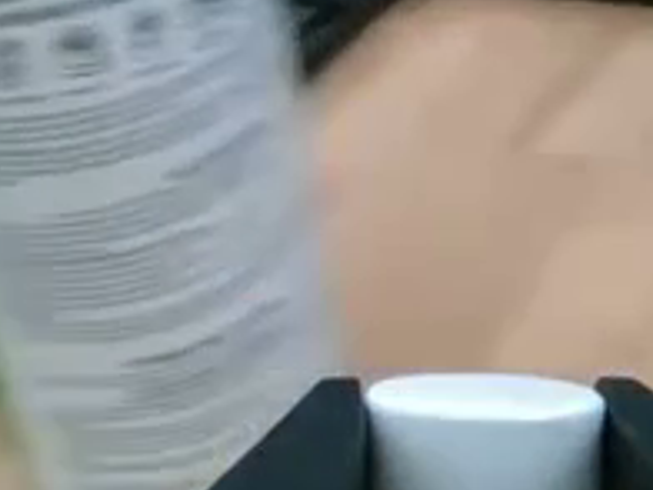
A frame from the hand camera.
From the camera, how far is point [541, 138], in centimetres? 46.8 cm.
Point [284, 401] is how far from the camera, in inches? 12.0 in.
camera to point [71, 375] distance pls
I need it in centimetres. 27.7 cm.
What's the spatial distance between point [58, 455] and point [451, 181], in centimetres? 21.4 cm.
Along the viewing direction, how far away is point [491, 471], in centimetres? 9.2 cm.
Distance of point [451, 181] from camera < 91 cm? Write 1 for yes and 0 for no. 1
